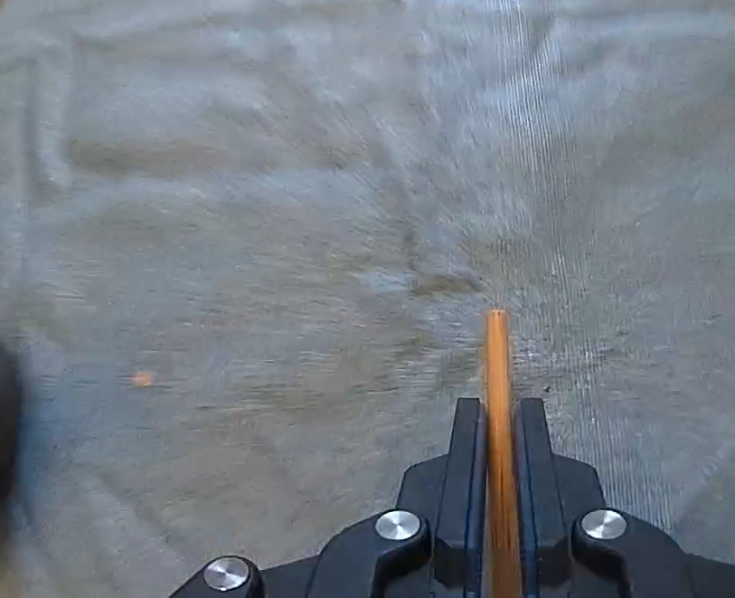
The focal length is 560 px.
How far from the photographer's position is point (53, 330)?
0.621 ft

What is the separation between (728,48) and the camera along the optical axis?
0.200 metres

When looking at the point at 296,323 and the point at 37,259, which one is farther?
the point at 37,259

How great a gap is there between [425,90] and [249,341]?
116mm

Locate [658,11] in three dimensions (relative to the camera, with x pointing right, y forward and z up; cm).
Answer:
(13.2, 21.2, 13.9)

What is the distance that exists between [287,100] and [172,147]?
0.051 m

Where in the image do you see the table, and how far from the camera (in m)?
(287, 136), 0.207 m

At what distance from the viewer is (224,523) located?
156mm

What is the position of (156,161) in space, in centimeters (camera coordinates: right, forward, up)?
(-8.8, 21.2, 5.3)

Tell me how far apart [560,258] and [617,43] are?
0.113 m

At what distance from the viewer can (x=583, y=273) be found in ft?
0.558

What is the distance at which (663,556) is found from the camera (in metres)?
0.063

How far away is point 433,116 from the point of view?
201 millimetres

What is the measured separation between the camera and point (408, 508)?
0.085 m

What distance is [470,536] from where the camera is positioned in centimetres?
7.6

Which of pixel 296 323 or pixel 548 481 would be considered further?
pixel 296 323

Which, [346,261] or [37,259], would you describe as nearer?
[346,261]

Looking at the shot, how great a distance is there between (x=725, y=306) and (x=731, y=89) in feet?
0.353
